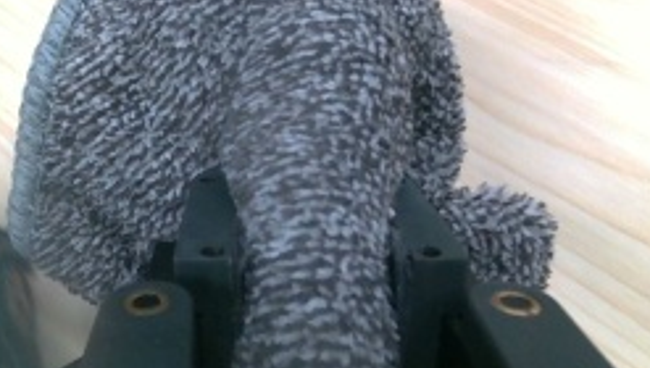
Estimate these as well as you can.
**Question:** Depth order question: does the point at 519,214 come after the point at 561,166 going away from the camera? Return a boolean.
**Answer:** False

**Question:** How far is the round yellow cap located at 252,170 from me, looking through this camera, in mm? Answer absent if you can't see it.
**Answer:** absent

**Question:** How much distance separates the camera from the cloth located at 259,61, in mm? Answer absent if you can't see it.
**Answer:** 81

